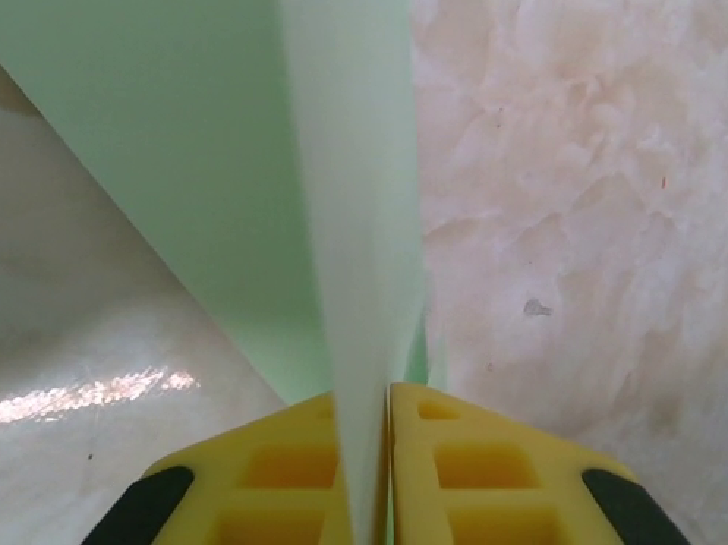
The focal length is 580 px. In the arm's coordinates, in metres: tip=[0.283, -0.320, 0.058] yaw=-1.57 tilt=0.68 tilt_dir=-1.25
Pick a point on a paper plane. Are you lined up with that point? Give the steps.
Paper plane: pixel (189, 62)
Spot straight below the gripper: (286, 327)
Gap right in the picture: about -0.015 m
Gap up in the picture: about 0.055 m
Picture right, in the arm's axes = (cos(yaw), sin(yaw)) = (cos(-1.57), sin(-1.57)) = (0.001, -1.000)
Picture up, in the arm's axes = (-sin(yaw), cos(yaw)) = (1.000, 0.001)
Move = gap right * picture right + gap up * picture up = -0.015 * (0.001, -1.000) + 0.055 * (1.000, 0.001) = (0.055, 0.015) m
New position = tip + move = (0.283, -0.320) + (0.055, 0.015) = (0.338, -0.305) m
Distance to move = sqrt(0.055^2 + 0.015^2) = 0.057 m
Lined up (within 0.02 m)? 0.057 >= 0.02, so no
